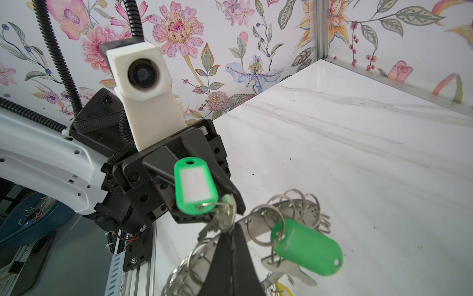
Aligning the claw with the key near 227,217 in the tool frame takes 0.0 inches to the left and 0.5 inches up.
